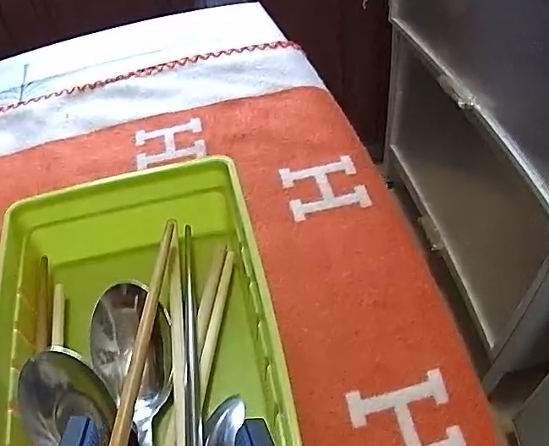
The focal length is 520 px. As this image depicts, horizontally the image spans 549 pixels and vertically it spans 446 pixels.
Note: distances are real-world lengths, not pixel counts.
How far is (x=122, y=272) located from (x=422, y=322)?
157 mm

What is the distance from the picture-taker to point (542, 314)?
0.703 m

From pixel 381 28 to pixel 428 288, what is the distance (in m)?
0.926

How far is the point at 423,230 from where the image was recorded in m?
1.126

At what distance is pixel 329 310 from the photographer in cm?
25.1

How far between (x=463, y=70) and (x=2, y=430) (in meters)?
0.810

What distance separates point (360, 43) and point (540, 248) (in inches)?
23.47

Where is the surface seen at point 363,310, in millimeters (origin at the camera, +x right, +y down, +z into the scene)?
(44, 41, 251)

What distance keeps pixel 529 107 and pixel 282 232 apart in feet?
1.708

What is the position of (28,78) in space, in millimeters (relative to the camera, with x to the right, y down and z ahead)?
(-224, -146, 441)

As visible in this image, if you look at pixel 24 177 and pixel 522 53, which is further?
pixel 522 53

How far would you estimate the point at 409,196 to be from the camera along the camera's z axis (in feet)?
3.934

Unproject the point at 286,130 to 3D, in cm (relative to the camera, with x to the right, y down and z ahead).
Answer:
(0.9, -6.3, 35.1)

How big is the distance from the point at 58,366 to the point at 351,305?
0.140 metres

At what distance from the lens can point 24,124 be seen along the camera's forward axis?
0.380m

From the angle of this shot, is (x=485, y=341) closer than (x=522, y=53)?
No

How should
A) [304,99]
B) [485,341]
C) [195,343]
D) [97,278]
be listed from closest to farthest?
[195,343], [97,278], [304,99], [485,341]

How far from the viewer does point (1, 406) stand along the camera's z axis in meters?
0.176

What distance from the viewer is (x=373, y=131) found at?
48.82 inches

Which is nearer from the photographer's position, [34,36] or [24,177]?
[24,177]

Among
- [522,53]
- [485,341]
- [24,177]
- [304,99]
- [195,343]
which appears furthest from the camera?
[485,341]

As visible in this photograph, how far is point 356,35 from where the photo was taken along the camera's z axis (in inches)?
41.50

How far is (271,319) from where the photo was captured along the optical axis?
193 millimetres
